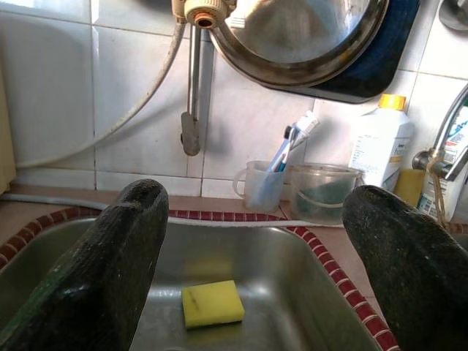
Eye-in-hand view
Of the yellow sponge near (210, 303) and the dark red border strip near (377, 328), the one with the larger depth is the yellow sponge.
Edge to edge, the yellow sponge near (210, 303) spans 0.065 m.
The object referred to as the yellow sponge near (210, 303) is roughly 0.092 m long.
